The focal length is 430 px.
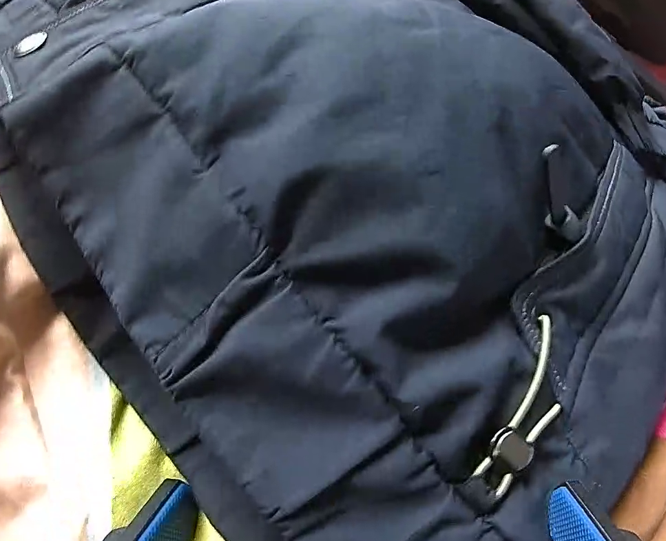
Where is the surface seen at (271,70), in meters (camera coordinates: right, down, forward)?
(-0.018, -0.057, 0.109)

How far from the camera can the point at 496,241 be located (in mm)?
112

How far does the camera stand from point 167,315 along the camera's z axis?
9.6 cm

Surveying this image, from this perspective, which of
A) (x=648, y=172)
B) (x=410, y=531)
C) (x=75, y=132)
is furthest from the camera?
(x=648, y=172)

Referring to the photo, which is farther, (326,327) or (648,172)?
(648,172)

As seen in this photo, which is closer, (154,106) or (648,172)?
(154,106)

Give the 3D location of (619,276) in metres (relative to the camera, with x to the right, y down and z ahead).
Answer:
(0.115, -0.003, 0.144)

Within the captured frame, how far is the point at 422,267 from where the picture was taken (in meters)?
0.102

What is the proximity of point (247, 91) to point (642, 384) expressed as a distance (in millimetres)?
167

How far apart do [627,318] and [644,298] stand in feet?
0.063

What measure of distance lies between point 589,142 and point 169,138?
16.2 centimetres

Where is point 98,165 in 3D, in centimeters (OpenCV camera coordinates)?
(-6.6, -3.3, 10.6)

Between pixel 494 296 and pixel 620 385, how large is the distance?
6.5 centimetres

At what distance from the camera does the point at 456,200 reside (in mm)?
109

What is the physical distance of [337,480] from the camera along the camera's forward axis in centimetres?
8.6

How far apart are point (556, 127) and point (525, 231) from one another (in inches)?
2.10

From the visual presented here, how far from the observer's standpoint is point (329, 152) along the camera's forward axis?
10.3 cm

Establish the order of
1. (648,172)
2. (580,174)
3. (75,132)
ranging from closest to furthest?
(75,132)
(580,174)
(648,172)

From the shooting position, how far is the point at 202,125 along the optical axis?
106 mm

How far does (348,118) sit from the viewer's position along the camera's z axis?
107 millimetres

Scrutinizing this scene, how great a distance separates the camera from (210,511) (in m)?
0.094

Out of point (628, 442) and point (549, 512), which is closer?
point (549, 512)

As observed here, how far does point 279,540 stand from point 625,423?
0.123 metres
